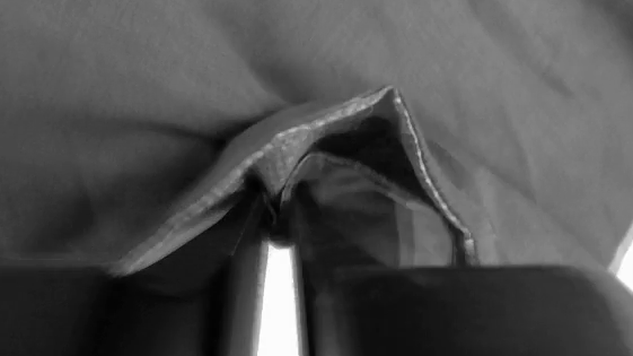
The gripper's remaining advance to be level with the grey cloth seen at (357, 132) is 0.015 metres.
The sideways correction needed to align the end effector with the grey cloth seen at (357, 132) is 0.028 metres right.
